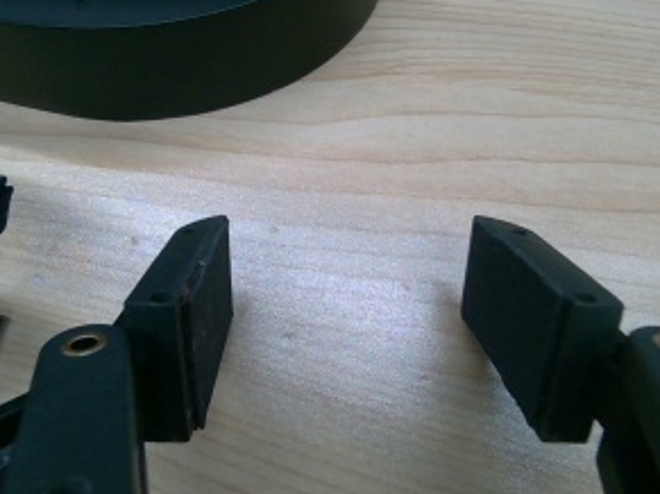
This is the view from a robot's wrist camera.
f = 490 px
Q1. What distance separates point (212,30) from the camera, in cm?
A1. About 11.2 centimeters from the camera.

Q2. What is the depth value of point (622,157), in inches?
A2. Looks like 5.3 inches.

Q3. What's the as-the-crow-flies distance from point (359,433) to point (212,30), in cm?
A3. Approximately 9.4 centimeters.

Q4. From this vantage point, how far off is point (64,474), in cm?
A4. It's about 4.4 centimeters away.

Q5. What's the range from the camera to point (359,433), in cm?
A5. I'd say 9.7 centimeters.

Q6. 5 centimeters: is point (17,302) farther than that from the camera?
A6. yes

